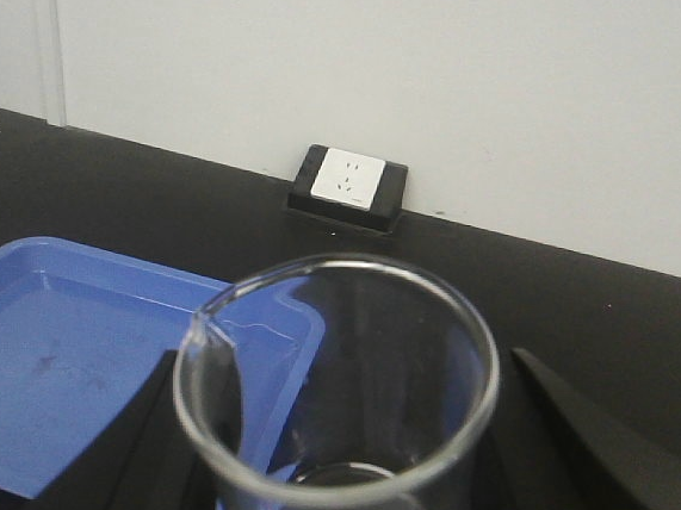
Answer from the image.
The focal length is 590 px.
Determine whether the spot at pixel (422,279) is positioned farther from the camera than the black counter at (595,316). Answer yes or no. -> No.
